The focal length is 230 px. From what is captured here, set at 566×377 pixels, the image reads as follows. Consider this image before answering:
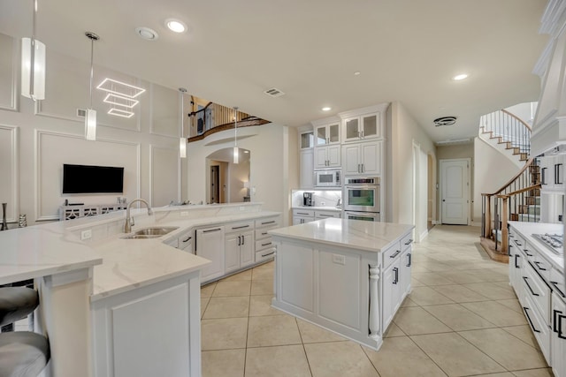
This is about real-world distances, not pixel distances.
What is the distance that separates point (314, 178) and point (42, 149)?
18.5 feet

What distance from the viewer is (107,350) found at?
1.07 meters

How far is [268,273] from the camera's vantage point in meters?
3.69

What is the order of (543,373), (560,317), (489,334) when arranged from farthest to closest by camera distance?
1. (489,334)
2. (543,373)
3. (560,317)

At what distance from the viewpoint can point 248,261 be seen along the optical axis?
12.5 ft

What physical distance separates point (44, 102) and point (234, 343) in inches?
237

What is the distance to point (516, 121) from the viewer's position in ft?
22.8

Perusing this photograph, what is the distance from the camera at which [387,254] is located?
6.75 feet

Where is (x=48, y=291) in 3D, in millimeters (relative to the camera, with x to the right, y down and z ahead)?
(-896, 395, 895)

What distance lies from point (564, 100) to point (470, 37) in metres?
1.52

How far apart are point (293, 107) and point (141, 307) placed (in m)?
3.95

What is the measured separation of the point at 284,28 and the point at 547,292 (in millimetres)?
3002

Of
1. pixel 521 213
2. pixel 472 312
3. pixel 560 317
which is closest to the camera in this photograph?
pixel 560 317

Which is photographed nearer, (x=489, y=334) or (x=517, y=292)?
(x=489, y=334)

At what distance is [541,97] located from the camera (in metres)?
1.92

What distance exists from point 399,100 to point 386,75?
3.46 feet

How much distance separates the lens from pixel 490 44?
2.50 m

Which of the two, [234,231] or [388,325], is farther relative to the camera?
[234,231]

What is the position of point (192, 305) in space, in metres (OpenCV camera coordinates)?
(-0.54, 0.69, 1.39)

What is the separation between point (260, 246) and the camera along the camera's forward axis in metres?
4.03

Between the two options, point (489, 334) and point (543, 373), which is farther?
point (489, 334)

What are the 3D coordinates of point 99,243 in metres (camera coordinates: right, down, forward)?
(-1.60, 0.48, 2.04)

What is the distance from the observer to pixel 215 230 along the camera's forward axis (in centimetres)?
334
